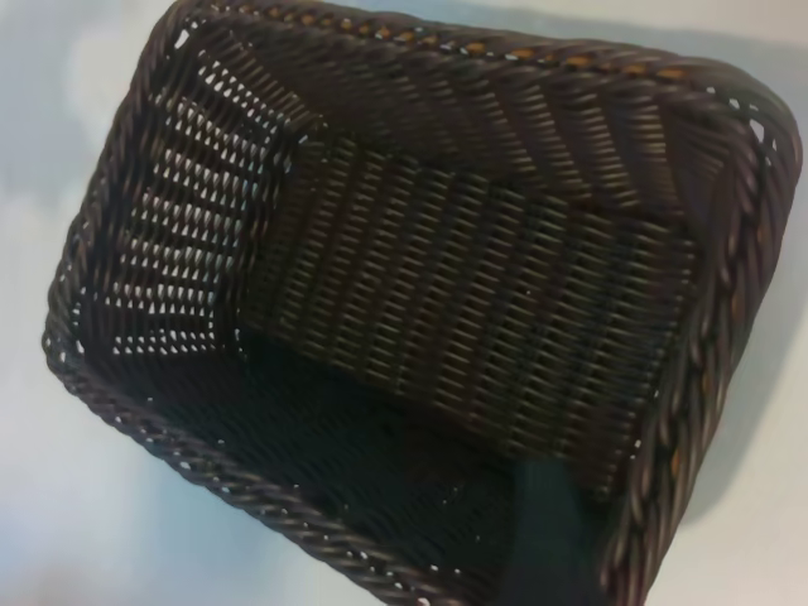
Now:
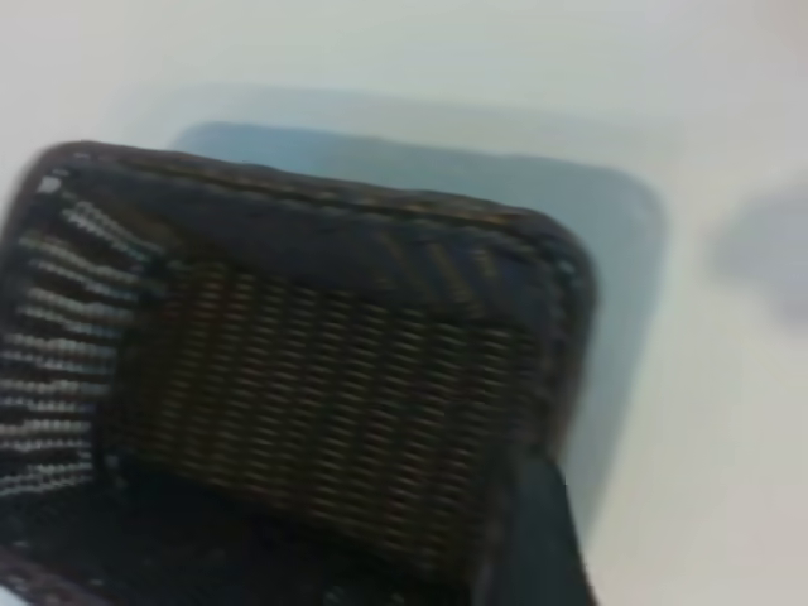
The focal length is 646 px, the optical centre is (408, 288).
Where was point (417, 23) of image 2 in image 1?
out of view
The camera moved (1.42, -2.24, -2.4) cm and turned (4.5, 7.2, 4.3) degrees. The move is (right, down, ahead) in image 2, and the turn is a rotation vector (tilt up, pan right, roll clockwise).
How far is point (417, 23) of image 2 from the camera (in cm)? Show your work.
Same point in image 1: out of view, so can't triangulate
Depth by eye ≈ 35.2 cm
